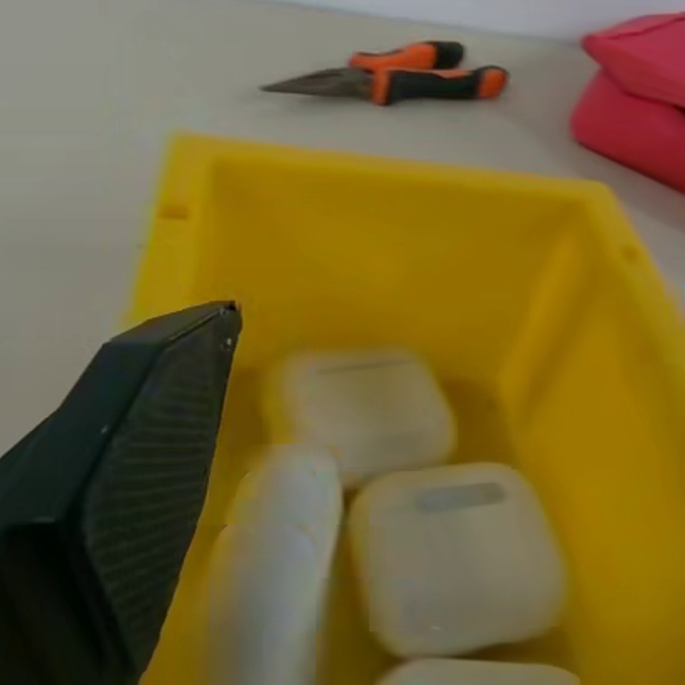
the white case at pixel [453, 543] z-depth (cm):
16
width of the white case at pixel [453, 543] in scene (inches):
2
